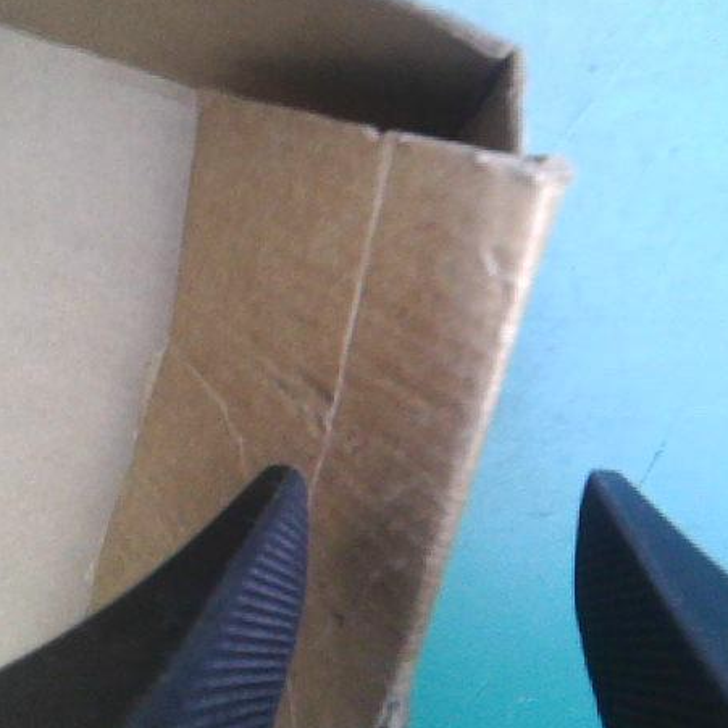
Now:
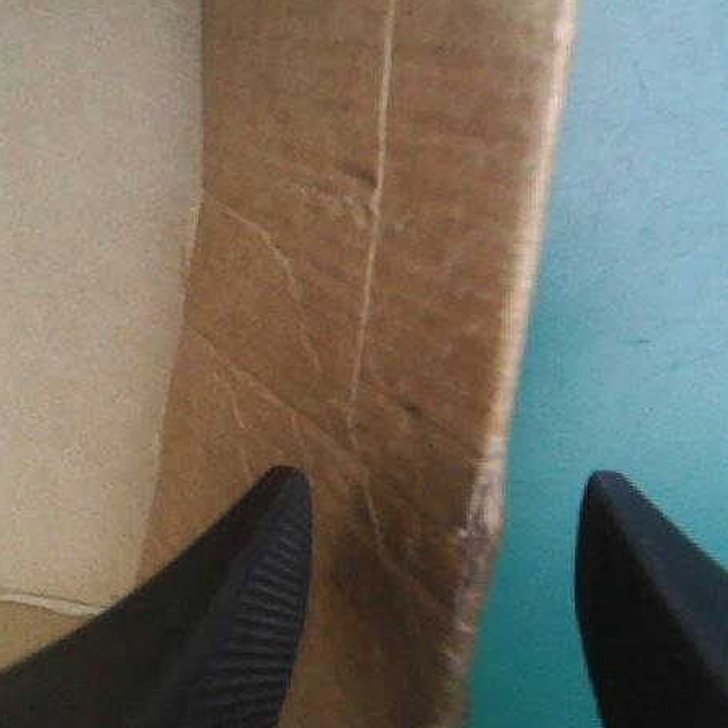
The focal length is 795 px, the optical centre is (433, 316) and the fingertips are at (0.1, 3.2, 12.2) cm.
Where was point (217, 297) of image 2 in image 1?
[168, 447]
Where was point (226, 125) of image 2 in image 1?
[200, 290]
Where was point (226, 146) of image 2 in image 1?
[198, 309]
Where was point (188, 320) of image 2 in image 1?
[137, 458]
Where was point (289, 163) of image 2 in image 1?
[255, 352]
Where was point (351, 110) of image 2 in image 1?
[318, 329]
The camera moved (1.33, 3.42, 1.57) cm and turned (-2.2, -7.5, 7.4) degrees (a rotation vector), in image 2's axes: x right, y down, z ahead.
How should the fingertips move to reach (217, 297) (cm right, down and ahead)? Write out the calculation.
In image 1: (168, 447)
Lens distortion: small
Without the rotation = (168, 447) rotated by (2.2, 7.5, -7.4) degrees = (297, 437)
Parallax in y = 437 - 297 = 140 px
Pixels from centre = 437 - 316 = 121 px
Depth = (focal length * move down - pixels from centre * move ahead) / parallax = (795 * 3.42 - 121 * 1.57) / 140 = (2718.9 - 189.97) / 140 = 2528.93 / 140 = 18.1 cm
Right of the camera = (x - centre x) * depth / focal length = (217 - 433) * 18.1 / 795 = -4.9 cm
Down from the camera = (y - centre y) * depth / focal length = (297 - 316) * 18.1 / 795 = -0.4 cm
Offset = (right, down, depth) - fingertips = (-4.9, -0.4, 18.1) - (0.1, 3.2, 12.2) = (-5.0, -3.6, 5.9) cm
Between the fingers? no
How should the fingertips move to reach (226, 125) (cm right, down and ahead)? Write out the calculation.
In image 1: (200, 290)
Lens distortion: small
Without the rotation = (200, 290) rotated by (2.2, 7.5, -7.4) degrees = (306, 283)
Parallax in y = 283 - 125 = 158 px
Pixels from centre = 283 - 316 = -33 px
Depth = (focal length * move down - pixels from centre * move ahead) / parallax = (795 * 3.42 - (-33) * 1.57) / 158 = (2718.9 - (-51.81)) / 158 = 2770.71 / 158 = 17.5 cm
Right of the camera = (x - centre x) * depth / focal length = (226 - 433) * 17.5 / 795 = -4.6 cm
Down from the camera = (y - centre y) * depth / focal length = (125 - 316) * 17.5 / 795 = -4.2 cm
Offset = (right, down, depth) - fingertips = (-4.6, -4.2, 17.5) - (0.1, 3.2, 12.2) = (-4.7, -7.4, 5.3) cm
Between the fingers? no
